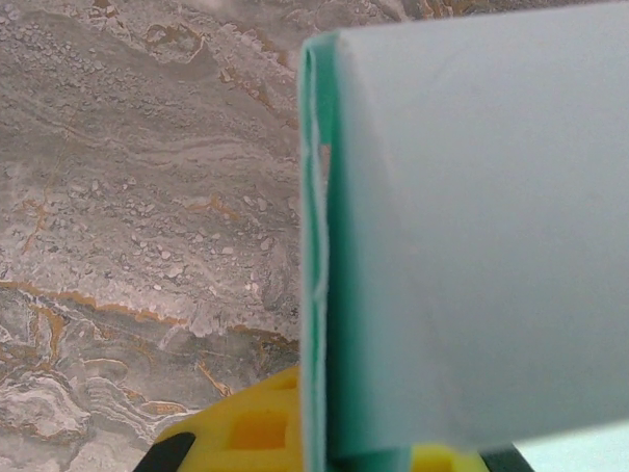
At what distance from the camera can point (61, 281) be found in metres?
0.160

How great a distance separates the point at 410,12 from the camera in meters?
0.185

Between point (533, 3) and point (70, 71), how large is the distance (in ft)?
0.698

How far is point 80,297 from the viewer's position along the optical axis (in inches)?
6.35

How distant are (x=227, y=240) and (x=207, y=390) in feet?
0.205

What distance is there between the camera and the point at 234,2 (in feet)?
0.563

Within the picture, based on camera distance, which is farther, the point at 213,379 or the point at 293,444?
the point at 213,379

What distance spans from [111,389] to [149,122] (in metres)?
0.108

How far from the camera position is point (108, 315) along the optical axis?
0.163m

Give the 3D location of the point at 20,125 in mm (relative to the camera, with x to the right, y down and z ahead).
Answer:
(-113, -42, 158)

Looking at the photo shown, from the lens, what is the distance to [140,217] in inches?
6.50

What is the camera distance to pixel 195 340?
169 millimetres

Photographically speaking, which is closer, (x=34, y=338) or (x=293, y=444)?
(x=293, y=444)

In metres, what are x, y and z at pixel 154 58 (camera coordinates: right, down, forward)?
(-0.065, -0.072, 0.166)

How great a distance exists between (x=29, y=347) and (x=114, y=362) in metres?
0.032

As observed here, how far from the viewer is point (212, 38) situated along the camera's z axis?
6.70 inches

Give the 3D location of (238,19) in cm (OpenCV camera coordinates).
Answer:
(-3.2, -9.1, 17.2)

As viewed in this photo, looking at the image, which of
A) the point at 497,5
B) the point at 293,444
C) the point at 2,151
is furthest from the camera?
the point at 497,5

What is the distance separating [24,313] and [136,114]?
88 mm

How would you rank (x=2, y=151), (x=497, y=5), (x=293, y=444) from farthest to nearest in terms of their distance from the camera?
(x=497, y=5) > (x=2, y=151) > (x=293, y=444)

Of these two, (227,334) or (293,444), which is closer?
(293,444)

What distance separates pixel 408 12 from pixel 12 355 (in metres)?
0.218

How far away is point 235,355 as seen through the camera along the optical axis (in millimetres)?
171
